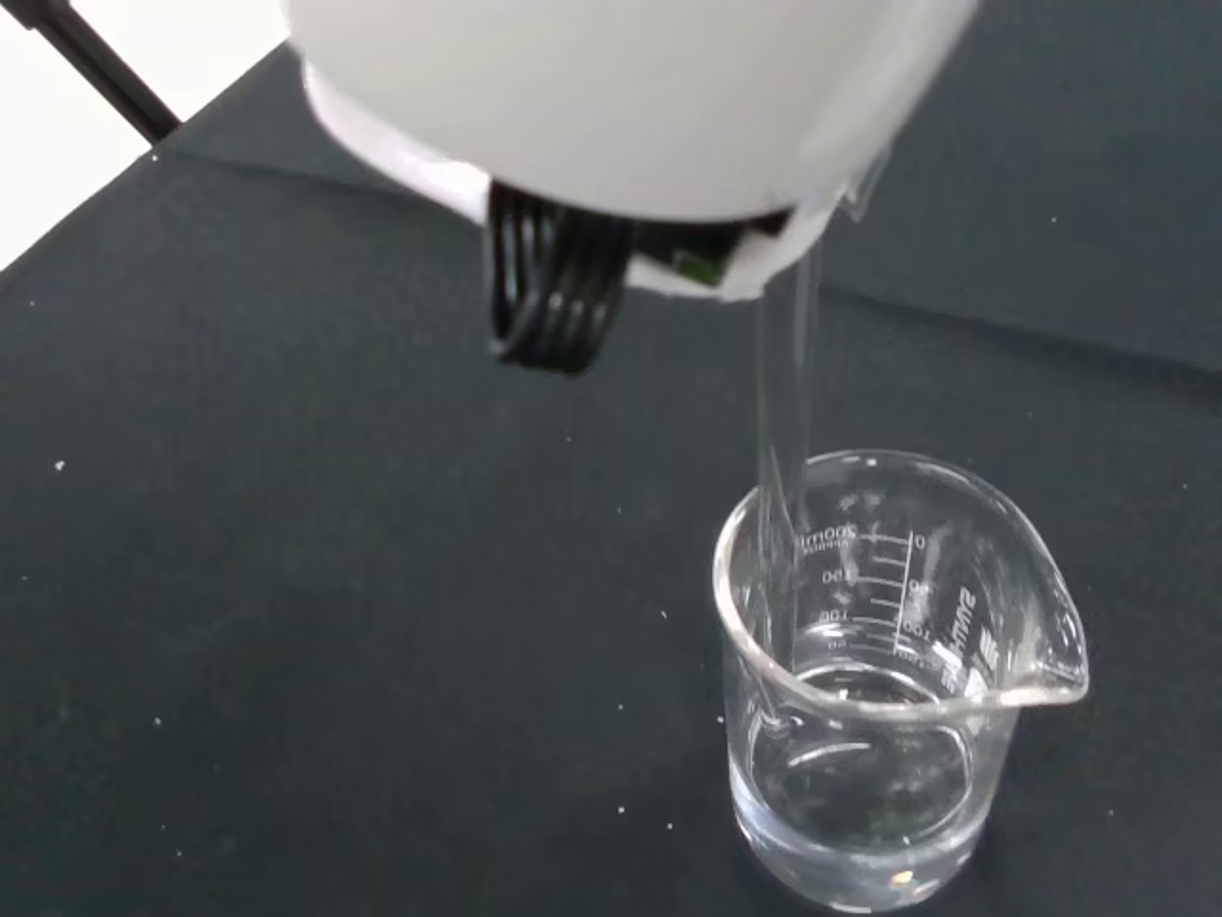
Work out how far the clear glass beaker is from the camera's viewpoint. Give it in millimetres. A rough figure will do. about 299 mm
